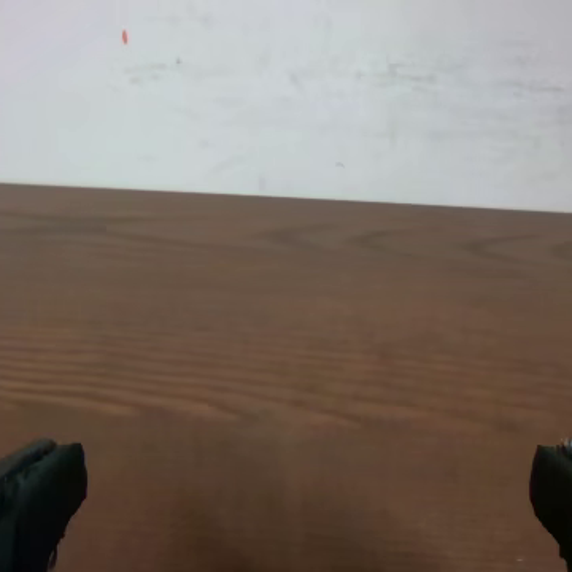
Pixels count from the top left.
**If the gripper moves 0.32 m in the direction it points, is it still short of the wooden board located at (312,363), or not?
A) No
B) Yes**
A) No

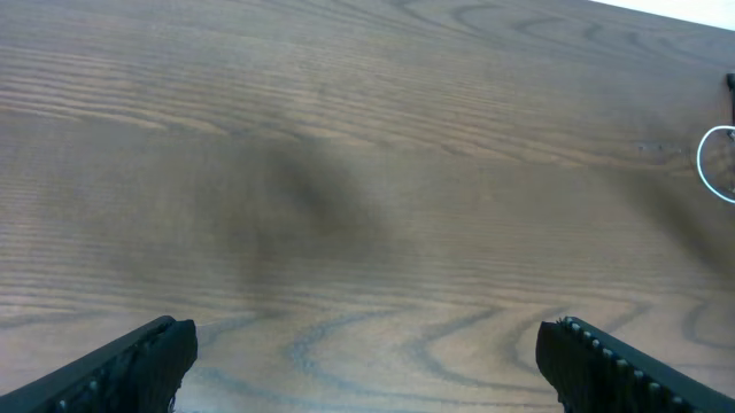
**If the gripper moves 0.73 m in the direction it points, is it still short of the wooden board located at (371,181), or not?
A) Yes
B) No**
B) No

